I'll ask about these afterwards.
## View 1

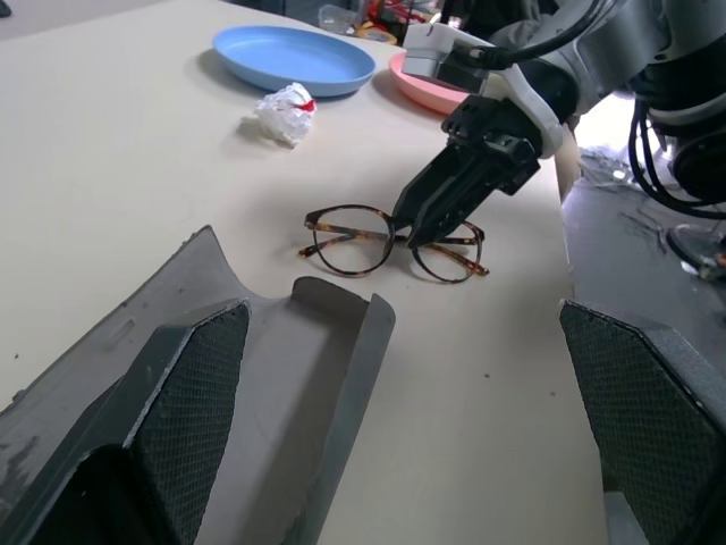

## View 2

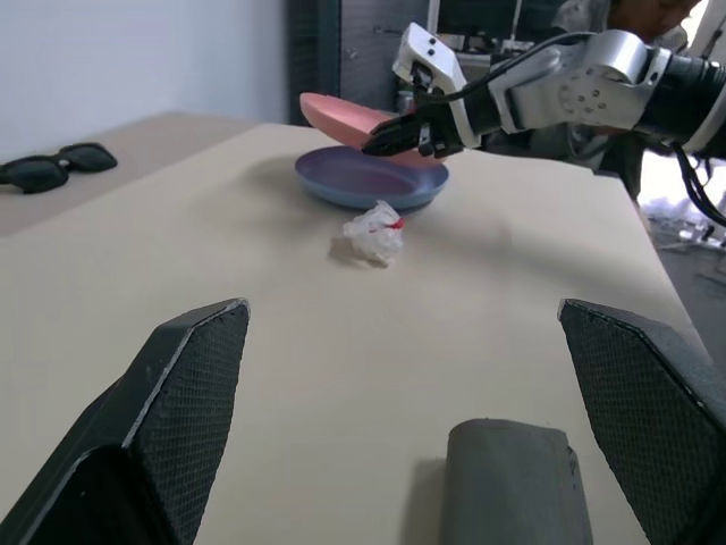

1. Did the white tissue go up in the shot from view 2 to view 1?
yes
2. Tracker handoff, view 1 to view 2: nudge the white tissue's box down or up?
down
